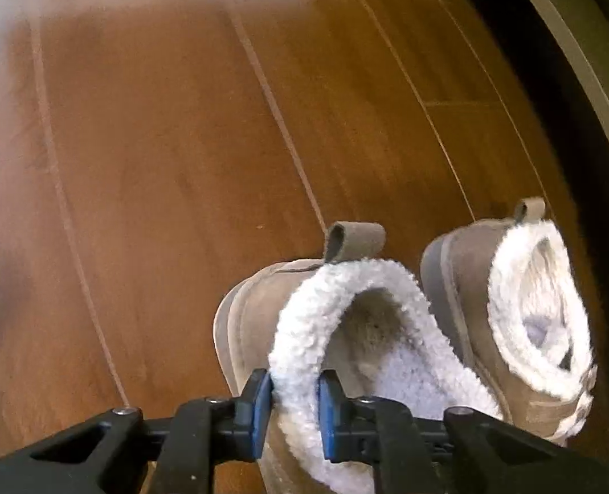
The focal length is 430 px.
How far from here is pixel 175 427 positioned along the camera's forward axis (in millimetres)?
85

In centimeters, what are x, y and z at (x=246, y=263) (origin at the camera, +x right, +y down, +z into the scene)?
(-2.9, 0.8, 21.3)

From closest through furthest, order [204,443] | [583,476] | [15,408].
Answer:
[583,476]
[204,443]
[15,408]

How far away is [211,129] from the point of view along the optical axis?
223 millimetres

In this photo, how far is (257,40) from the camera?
0.845 feet

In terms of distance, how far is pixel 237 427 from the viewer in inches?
3.80

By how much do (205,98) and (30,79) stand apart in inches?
4.11

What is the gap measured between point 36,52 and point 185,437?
0.232 meters

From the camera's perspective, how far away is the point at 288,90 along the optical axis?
254mm

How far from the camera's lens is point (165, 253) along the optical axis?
19.5cm

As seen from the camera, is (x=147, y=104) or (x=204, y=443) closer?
(x=204, y=443)

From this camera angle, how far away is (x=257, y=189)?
8.88 inches

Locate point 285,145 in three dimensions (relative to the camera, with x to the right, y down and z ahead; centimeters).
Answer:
(-1.1, -5.9, 24.2)

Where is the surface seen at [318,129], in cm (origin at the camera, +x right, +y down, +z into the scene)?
(0.9, -7.2, 25.4)

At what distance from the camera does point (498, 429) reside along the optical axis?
82 mm

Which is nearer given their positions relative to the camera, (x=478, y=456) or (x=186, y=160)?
(x=478, y=456)

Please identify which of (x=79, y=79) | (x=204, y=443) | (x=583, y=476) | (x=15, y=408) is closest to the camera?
(x=583, y=476)

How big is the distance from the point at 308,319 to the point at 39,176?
15.4 centimetres

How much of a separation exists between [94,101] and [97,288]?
0.334 ft

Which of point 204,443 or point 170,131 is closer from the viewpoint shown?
point 204,443

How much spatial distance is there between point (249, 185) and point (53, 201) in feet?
0.337

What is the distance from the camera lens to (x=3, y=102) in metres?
0.178

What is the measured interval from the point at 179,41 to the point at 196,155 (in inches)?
3.28
